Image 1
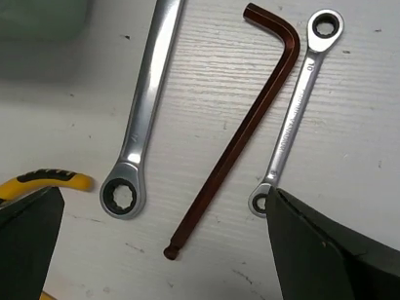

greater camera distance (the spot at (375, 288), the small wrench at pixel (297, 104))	The small wrench at pixel (297, 104).
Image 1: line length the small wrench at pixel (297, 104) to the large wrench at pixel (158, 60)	3.9 inches.
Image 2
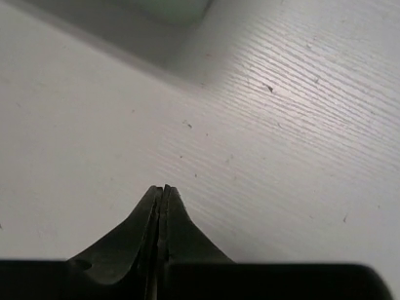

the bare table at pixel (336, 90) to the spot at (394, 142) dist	1.9 inches.
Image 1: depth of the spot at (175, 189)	10.6 inches.
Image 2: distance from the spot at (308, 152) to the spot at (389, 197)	2.2 inches.
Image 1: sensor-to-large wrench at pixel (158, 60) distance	10.7 inches.
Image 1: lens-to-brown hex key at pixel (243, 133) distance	10.0 inches.
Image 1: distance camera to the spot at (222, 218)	10.3 inches.
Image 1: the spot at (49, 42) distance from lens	11.5 inches.
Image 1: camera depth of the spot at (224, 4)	10.3 inches.
